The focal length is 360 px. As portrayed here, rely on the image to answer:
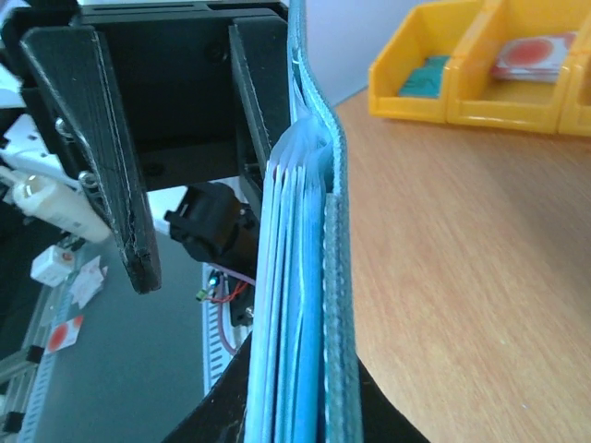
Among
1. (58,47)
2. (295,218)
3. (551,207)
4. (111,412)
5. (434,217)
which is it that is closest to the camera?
(295,218)

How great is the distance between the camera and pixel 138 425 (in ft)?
1.557

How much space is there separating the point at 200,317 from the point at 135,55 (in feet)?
1.498

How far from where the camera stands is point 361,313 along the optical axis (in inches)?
16.08

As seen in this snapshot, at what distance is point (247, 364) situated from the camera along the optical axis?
69 millimetres

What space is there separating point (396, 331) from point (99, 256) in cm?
63.4

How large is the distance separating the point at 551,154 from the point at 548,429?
0.899ft

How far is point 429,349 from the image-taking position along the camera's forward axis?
351 mm

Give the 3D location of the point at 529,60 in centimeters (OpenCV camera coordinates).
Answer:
(29.6, -19.9, 45.0)

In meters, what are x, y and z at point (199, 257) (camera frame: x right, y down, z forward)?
(-0.116, 0.047, 0.449)

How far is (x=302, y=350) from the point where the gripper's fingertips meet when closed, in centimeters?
3.9

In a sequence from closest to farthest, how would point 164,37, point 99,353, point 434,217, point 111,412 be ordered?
point 164,37 < point 434,217 < point 111,412 < point 99,353

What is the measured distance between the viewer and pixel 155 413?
470 mm

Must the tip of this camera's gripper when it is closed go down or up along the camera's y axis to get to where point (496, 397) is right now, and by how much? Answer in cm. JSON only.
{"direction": "down", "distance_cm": 11.8}

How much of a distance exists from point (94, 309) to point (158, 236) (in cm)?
17.3

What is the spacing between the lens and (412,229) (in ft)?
1.416

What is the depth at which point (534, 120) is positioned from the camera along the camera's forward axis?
388mm

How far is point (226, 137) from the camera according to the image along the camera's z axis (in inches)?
5.98

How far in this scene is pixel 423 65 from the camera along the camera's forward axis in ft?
1.862

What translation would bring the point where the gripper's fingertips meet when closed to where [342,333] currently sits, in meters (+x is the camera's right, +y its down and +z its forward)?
(0.007, -0.015, -0.036)

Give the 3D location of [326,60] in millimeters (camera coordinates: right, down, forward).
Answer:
(62, -293, 668)

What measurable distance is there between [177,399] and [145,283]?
450mm

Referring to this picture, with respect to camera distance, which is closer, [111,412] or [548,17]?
[548,17]

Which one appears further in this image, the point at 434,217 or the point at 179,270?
the point at 179,270

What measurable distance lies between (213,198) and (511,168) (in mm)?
343

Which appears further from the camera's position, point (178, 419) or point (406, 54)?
point (406, 54)

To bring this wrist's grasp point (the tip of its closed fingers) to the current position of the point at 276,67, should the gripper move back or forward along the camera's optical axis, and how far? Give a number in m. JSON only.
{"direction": "forward", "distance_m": 0.017}
